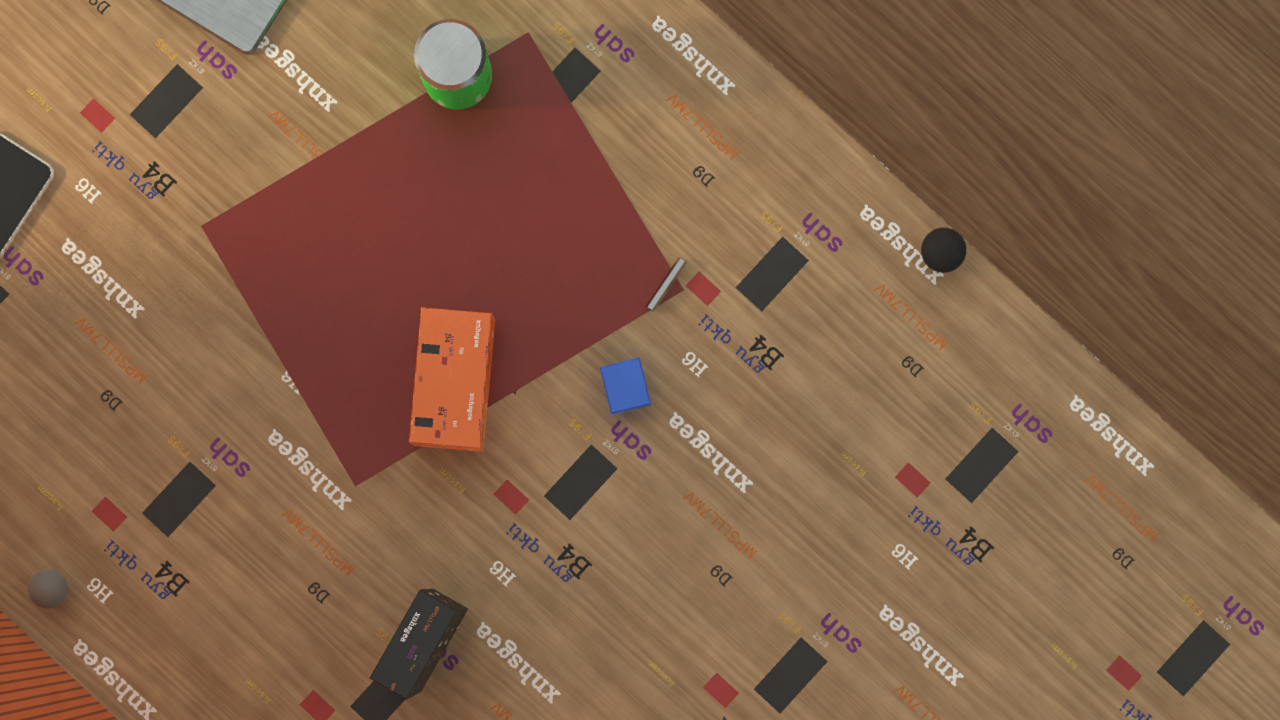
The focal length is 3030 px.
The camera sees the ball near (x=48, y=588) at a depth of 2.82 meters.
Taking depth into account, the box near (x=452, y=379) and the spot at pixel (x=638, y=359) are 0.18 meters apart.
Looking through the camera, the box near (x=452, y=379) is about 2.80 meters away.
The segment joining the spot at pixel (x=451, y=264) and the ball near (x=48, y=588) has a length of 0.48 meters.
The photo places the spot at pixel (x=451, y=264) at a depth of 2.88 meters.
From where the picture was taken, the spot at pixel (x=974, y=531) is about 2.86 meters away.
